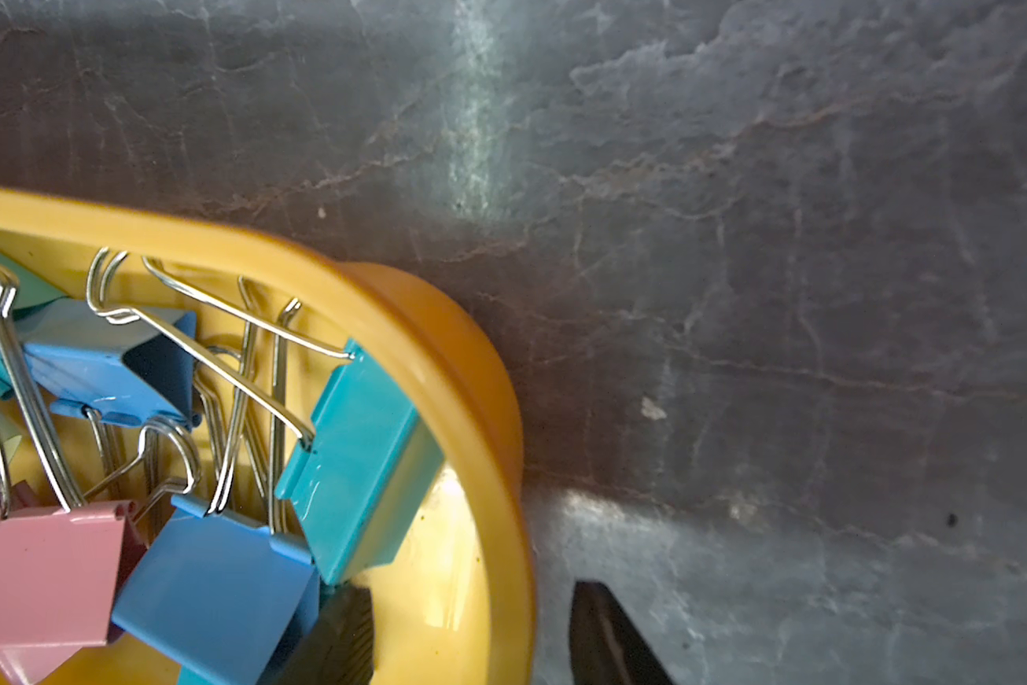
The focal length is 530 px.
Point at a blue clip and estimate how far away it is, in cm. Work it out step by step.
Location: (355, 484)
Endpoints: (311, 447), (420, 503)
Size in the image = sqrt((420 - 311)**2 + (503 - 447)**2) = 123 px
Real size ~ 2.9 cm
Distance = focal length * real size / size in the image = 530 * 2.9 / 123 = 12.5 cm
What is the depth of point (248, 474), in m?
0.15
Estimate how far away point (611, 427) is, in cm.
12.9
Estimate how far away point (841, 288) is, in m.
0.11
